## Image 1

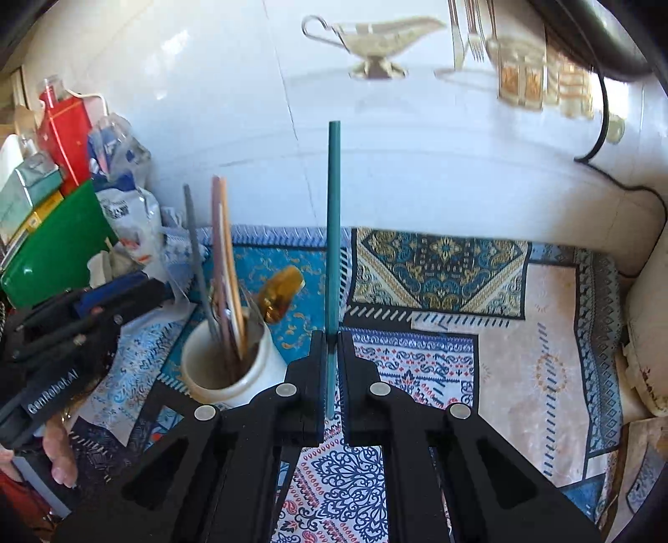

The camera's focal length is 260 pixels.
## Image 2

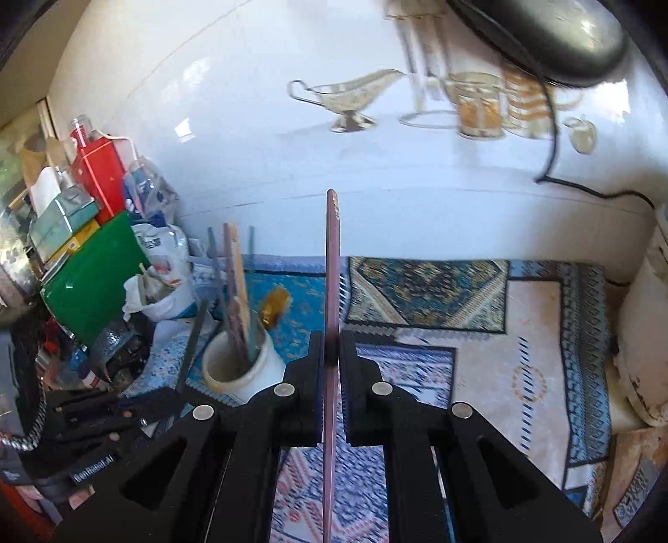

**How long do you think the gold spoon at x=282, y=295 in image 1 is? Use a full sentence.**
The longest measurement of the gold spoon at x=282, y=295 in image 1 is around 4.5 cm.

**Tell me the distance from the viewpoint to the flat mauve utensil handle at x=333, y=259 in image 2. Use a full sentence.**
Judging by eye, the flat mauve utensil handle at x=333, y=259 in image 2 is 12.8 cm from the camera.

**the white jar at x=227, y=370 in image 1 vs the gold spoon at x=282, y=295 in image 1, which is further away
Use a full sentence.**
Between the white jar at x=227, y=370 in image 1 and the gold spoon at x=282, y=295 in image 1, the object deeper in the scene is the white jar.

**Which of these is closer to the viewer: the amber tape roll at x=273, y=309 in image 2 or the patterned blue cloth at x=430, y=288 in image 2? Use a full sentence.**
Comparing the amber tape roll at x=273, y=309 in image 2 with the patterned blue cloth at x=430, y=288 in image 2, the nearer to the camera is the amber tape roll.

